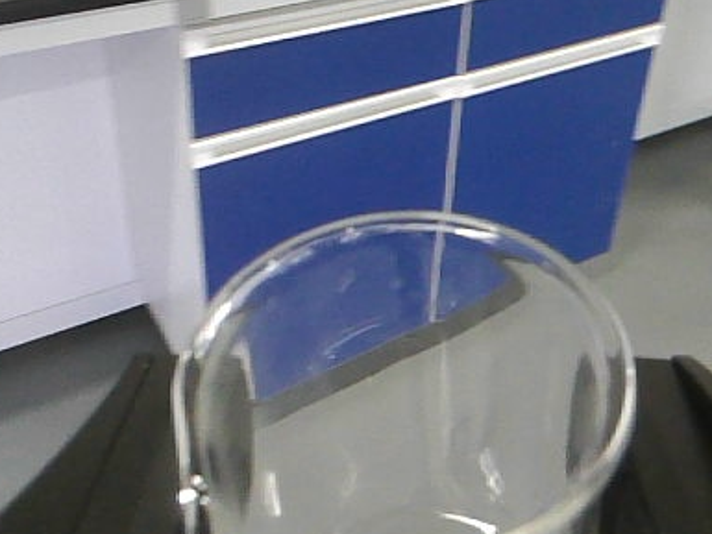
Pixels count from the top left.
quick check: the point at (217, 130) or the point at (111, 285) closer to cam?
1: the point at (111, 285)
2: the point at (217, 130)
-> 2: the point at (217, 130)
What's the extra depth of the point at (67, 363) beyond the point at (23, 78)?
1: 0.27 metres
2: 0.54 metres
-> 1: 0.27 metres
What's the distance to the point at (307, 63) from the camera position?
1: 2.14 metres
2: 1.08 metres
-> 2: 1.08 metres
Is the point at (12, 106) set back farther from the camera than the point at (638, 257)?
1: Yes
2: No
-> 2: No
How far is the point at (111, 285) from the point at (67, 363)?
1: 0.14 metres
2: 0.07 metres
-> 1: 0.14 metres
